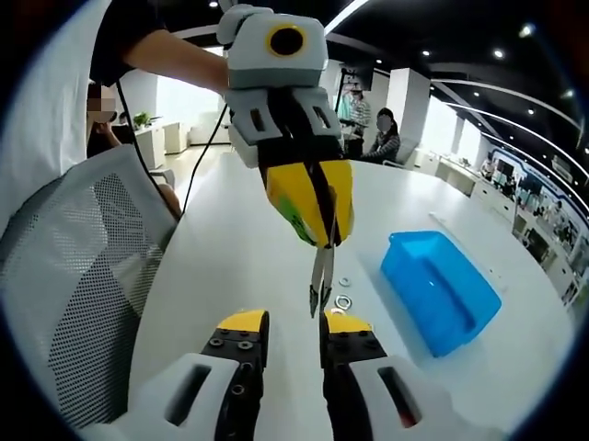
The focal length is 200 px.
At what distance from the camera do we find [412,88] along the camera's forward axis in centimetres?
278.3

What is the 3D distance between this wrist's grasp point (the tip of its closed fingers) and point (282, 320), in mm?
57

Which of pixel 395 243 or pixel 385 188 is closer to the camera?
pixel 395 243

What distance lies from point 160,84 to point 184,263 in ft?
16.719

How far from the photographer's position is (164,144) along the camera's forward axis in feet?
10.067

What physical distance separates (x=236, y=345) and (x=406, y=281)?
0.661ft

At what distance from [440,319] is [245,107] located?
0.825 ft

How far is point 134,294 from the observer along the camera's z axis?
0.163 metres

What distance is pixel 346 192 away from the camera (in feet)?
0.344

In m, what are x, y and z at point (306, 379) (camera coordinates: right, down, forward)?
(0.010, 0.127, 0.122)

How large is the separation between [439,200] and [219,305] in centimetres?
70.6

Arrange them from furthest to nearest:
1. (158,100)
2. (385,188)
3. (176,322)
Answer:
(158,100)
(385,188)
(176,322)

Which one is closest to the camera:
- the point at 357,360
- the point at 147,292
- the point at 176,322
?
the point at 357,360

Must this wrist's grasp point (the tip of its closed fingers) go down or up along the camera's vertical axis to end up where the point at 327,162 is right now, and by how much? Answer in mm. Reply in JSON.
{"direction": "up", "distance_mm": 98}

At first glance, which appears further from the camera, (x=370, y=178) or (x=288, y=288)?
(x=370, y=178)

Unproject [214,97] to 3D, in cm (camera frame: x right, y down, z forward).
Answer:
(-175.8, -278.9, 333.5)

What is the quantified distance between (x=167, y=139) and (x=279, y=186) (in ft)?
14.072

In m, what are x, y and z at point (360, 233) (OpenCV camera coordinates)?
(0.109, 0.015, 0.312)

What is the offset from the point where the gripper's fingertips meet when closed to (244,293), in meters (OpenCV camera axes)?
(-0.058, 0.011, 0.066)

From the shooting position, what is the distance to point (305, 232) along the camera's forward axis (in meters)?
0.101

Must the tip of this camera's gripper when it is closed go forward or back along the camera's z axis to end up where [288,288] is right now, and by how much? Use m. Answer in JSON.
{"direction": "forward", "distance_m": 0.080}

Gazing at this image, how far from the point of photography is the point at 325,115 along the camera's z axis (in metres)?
0.124

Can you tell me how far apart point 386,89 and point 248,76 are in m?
5.029

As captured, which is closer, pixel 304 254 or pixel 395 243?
pixel 395 243

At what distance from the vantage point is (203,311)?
0.164 metres

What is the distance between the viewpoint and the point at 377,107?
12.149ft

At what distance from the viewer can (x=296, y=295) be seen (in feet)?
0.653
